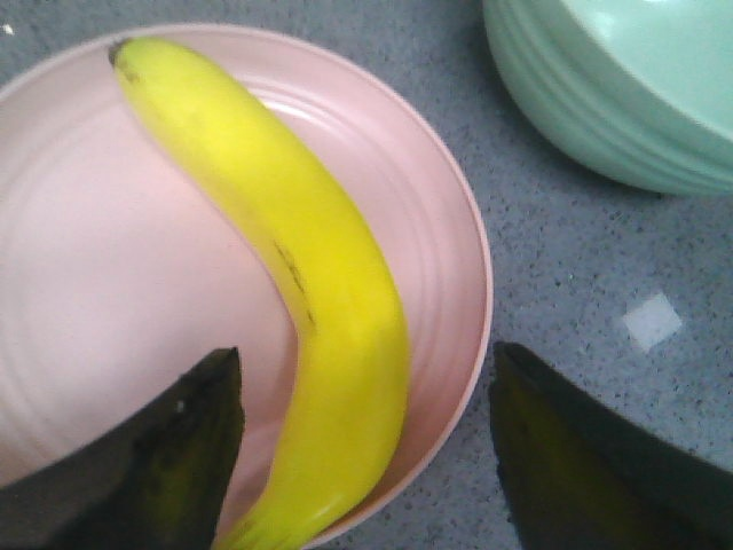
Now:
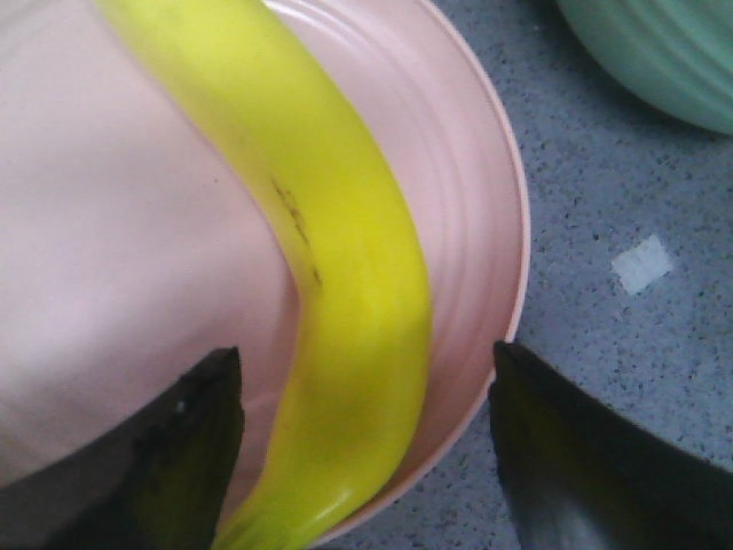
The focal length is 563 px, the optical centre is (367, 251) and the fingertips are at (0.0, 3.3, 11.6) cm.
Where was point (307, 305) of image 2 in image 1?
[304, 343]
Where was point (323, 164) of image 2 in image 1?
[314, 227]
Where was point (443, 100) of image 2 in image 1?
[418, 173]
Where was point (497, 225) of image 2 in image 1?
[466, 274]
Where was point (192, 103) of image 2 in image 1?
[211, 185]
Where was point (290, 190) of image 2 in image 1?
[288, 250]
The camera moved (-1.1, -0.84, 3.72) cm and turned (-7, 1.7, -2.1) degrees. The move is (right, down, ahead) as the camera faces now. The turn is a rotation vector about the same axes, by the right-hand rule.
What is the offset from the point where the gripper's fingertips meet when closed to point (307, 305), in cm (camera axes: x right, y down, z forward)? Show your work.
In image 1: (304, 343)
Lens distortion: small
Without the rotation = (304, 343) rotated by (7, -1.7, 2.1) degrees = (286, 271)
Parallax in y = 271 - 305 = -34 px
Pixels from centre = 271 - 251 = 20 px
Depth = (focal length × move down - pixels from centre × move ahead) / parallax = (563 × (-0.84) - 20 × 3.72) / (-34) = (-472.92 - 74.4) / (-34) = -547.32 / (-34) = 16.1 cm
Right of the camera = (x - centre x) × depth / focal length = (307 - 367) × 16.1 / 563 = -1.7 cm
Down from the camera = (y - centre y) × depth / focal length = (305 - 251) × 16.1 / 563 = 1.5 cm
From the fingertips = (right, down, depth) - fingertips = (-1.7, 1.5, 16.1) - (0.0, 3.3, 11.6) = (-1.7, -1.8, 4.5) cm
Is that point where the fingertips would close? no
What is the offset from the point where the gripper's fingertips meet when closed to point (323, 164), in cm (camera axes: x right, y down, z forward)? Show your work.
In image 1: (314, 227)
Lens distortion: small
Without the rotation = (314, 227) rotated by (7, -1.7, 2.1) degrees = (298, 155)
Parallax in x = 298 - 323 = -25 px
Pixels from centre = 298 - 367 = -69 px
Depth = (focal length × move right - pixels from centre × move ahead) / parallax = (563 × (-1.1) - (-69) × 3.72) / (-25) = (-619.3 - (-256.68)) / (-25) = -362.62 / (-25) = 14.5 cm
Right of the camera = (x - centre x) × depth / focal length = (323 - 367) × 14.5 / 563 = -1.1 cm
Down from the camera = (y - centre y) × depth / focal length = (164 - 251) × 14.5 / 563 = -2.2 cm
From the fingertips = (right, down, depth) - fingertips = (-1.1, -2.2, 14.5) - (0.0, 3.3, 11.6) = (-1.1, -5.5, 2.9) cm
Is that point where the fingertips would close? no
